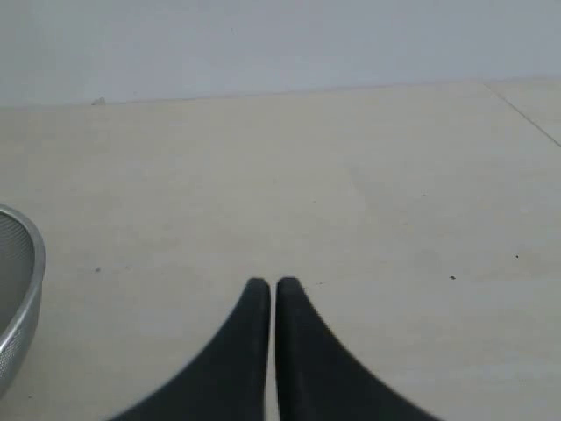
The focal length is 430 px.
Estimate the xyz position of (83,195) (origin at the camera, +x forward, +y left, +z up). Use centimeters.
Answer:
(46.2, 20.8, -0.4)

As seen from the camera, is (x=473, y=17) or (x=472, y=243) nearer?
(x=472, y=243)

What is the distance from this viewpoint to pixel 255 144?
21.41 inches

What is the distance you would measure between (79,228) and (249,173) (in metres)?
0.18

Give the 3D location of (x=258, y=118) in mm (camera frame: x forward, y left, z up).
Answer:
(605, 30, 102)

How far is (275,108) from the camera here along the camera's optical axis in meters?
0.63

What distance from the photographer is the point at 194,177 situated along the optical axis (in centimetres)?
48.5

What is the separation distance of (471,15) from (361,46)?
159 mm

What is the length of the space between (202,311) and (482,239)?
252mm

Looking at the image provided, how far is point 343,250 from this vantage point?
38.1cm

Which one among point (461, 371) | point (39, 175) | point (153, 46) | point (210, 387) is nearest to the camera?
point (210, 387)

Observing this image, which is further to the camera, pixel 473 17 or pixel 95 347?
pixel 473 17

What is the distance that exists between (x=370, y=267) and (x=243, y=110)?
1.134 feet

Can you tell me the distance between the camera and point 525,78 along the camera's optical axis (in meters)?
0.69

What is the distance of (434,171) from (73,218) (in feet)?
1.25

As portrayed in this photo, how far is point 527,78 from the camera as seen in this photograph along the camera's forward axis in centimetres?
69.4

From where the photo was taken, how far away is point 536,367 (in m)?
0.28

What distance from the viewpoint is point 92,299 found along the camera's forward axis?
13.48 inches

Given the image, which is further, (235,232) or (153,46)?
(153,46)

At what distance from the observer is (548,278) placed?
34.8 cm

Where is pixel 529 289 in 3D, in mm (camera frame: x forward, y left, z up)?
(339, -194, -76)

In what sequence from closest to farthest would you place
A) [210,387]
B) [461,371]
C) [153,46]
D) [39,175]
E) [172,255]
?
[210,387]
[461,371]
[172,255]
[39,175]
[153,46]

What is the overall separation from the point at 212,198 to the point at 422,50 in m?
0.41
